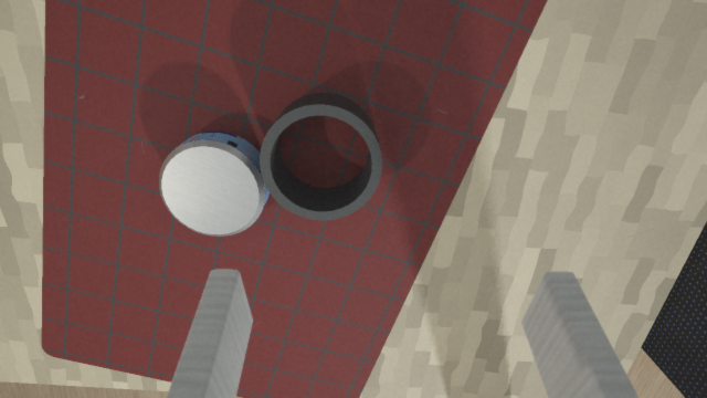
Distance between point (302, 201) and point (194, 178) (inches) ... 3.4 inches
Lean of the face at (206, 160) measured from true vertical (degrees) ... 90 deg
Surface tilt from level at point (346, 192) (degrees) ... 90 deg
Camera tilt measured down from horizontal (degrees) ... 65 deg
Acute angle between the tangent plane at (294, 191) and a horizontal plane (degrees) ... 90 deg
